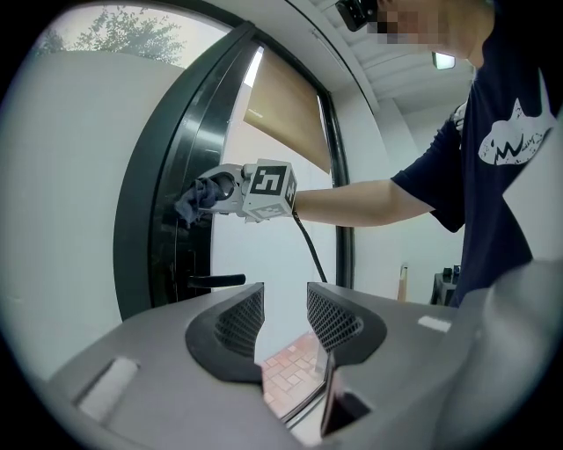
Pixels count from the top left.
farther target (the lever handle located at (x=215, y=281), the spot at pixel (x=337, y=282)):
The spot at pixel (x=337, y=282)
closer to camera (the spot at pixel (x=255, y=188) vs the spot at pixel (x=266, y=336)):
The spot at pixel (x=255, y=188)
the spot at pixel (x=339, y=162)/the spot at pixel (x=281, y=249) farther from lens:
The spot at pixel (x=339, y=162)
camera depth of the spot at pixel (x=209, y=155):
28 cm
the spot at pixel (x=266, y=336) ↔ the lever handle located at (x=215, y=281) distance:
31 cm
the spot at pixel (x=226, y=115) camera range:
32 cm
